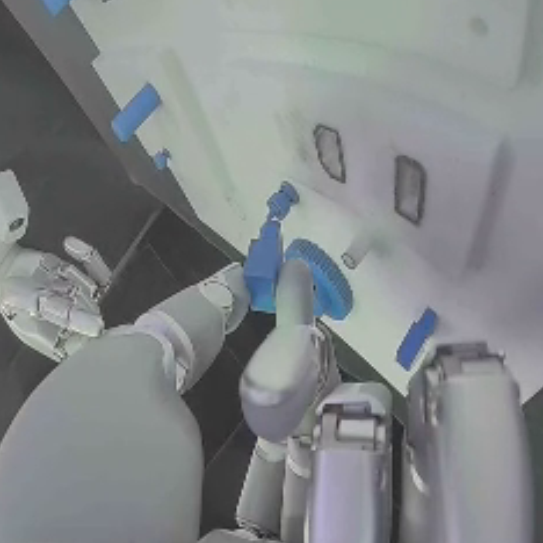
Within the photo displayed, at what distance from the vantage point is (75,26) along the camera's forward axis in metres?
0.27

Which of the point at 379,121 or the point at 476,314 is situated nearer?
the point at 379,121

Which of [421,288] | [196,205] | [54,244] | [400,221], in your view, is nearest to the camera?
[400,221]

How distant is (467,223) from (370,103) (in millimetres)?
46

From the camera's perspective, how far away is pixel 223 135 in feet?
0.72

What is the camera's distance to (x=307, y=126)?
5.41 inches

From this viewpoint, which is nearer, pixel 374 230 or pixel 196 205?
pixel 374 230

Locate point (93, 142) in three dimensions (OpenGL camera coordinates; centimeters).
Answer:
(-56.2, 36.4, -91.9)

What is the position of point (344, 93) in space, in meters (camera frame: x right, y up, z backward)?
(0.027, 0.052, -0.111)

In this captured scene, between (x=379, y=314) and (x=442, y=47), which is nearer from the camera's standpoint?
(x=442, y=47)

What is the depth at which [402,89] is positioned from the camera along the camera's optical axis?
9.6 cm

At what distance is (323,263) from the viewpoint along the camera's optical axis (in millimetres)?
216

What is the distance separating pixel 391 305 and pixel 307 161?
0.09m

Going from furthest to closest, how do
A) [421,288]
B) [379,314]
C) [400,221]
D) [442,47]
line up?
[379,314] → [421,288] → [400,221] → [442,47]

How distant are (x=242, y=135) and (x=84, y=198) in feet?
3.25

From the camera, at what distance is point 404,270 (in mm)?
158

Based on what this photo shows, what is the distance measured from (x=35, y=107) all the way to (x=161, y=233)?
566 millimetres

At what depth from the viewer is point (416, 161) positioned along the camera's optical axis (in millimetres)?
103

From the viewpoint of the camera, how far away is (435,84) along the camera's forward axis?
0.09 meters

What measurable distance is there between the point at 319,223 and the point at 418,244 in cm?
8.1

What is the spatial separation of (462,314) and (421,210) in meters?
0.05

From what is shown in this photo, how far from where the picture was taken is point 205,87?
0.19 m

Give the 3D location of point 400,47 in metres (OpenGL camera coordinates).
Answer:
(0.037, 0.052, -0.081)
